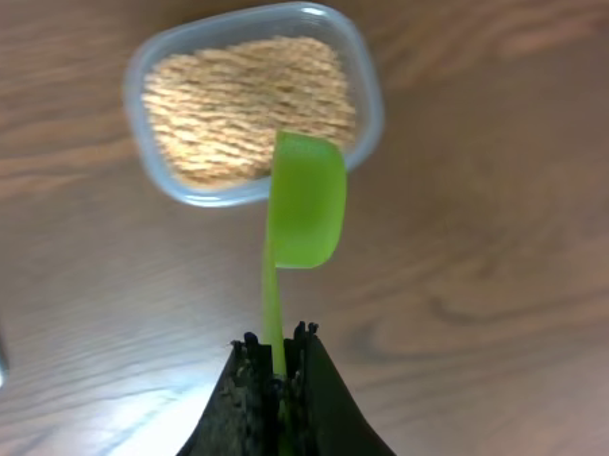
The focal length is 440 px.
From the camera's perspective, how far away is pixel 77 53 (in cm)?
32.8

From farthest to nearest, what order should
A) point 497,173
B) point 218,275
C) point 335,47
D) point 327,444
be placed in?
point 497,173
point 218,275
point 335,47
point 327,444

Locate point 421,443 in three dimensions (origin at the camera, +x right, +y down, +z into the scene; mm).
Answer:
(100, 185, 388)

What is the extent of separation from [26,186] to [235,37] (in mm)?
197

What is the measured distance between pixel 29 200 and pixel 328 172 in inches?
11.39

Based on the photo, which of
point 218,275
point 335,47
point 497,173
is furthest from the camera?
point 497,173

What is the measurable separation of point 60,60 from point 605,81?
1.584 feet

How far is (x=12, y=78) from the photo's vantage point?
1.042 ft

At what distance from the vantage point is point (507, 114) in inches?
16.04

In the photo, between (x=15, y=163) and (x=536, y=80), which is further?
(x=536, y=80)

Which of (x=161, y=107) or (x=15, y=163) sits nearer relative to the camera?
(x=161, y=107)

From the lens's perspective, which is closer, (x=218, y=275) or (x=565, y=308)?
(x=218, y=275)

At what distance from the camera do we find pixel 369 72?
0.30 metres

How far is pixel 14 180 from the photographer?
1.041 feet

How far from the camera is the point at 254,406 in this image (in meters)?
0.07

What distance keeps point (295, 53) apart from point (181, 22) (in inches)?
4.21

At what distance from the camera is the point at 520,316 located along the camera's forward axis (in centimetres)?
40.9

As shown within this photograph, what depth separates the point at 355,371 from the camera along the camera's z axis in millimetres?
375

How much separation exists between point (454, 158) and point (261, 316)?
216 mm

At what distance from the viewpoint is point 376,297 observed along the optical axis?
14.94 inches

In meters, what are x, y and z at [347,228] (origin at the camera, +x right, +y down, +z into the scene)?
(0.035, 0.000, 0.375)

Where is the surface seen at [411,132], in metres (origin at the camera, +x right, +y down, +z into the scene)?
(0.091, -0.083, 0.387)

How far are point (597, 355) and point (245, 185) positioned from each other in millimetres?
365
